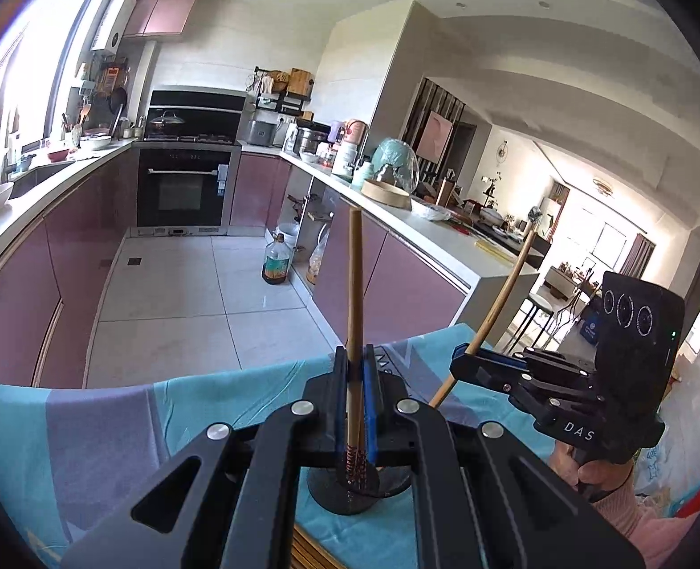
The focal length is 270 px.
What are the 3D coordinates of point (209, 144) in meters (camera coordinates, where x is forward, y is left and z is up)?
(1.677, 1.066, 1.058)

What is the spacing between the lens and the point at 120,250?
1.517 metres

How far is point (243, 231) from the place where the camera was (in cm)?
226.0

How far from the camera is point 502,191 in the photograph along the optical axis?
4440mm

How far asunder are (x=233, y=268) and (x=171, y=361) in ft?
3.021

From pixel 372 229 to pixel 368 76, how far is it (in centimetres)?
131.2

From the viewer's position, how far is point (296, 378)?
1.159ft

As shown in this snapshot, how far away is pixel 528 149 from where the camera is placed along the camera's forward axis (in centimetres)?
413.7

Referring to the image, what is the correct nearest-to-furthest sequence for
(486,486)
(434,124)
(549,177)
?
(486,486)
(434,124)
(549,177)

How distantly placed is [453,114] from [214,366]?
4194 millimetres

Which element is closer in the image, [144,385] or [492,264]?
[144,385]

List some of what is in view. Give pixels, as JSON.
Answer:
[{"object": "black mesh cup", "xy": [337, 495]}, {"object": "wooden chopstick", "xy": [354, 281]}]

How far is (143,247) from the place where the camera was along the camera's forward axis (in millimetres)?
1661

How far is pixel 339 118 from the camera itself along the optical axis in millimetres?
1857

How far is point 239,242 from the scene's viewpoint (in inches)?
85.27

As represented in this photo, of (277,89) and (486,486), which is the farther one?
(277,89)

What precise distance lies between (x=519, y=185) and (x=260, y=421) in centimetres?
595.4

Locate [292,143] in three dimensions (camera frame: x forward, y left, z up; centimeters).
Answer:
(194.3, 45.9, 111.6)
